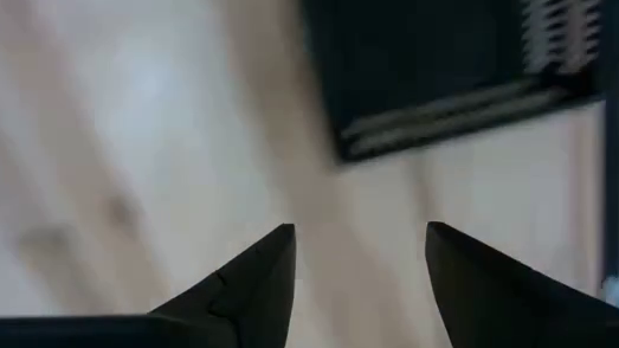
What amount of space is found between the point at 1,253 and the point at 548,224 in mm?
363

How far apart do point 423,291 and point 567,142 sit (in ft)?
0.479

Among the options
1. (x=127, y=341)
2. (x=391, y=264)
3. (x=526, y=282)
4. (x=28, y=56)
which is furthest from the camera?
(x=391, y=264)

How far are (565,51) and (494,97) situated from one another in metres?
0.053

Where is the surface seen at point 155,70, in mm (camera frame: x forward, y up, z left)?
(211, 56, 83)

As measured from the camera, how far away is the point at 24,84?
0.206m

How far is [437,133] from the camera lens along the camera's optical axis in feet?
0.787

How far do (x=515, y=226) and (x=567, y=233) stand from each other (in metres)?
0.047

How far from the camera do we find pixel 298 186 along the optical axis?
0.241 m

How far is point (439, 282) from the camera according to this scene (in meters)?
0.095

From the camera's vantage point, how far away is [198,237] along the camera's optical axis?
24.4cm

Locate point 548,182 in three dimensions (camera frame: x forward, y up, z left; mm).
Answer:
(264, -6, -170)

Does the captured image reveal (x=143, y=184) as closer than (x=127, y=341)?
No

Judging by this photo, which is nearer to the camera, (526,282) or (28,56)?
(526,282)

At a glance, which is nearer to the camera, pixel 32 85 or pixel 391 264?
pixel 32 85

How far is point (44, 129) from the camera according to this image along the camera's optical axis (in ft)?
0.704

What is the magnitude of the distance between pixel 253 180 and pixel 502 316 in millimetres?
184

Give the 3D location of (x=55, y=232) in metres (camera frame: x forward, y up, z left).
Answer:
(0.233, -0.035, 0.152)

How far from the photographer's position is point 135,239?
0.240 meters

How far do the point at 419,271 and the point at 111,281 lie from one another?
8.15 inches

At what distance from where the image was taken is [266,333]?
7.4 cm

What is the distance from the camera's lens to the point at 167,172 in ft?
0.753

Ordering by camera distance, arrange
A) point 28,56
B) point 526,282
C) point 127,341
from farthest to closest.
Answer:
point 28,56, point 526,282, point 127,341
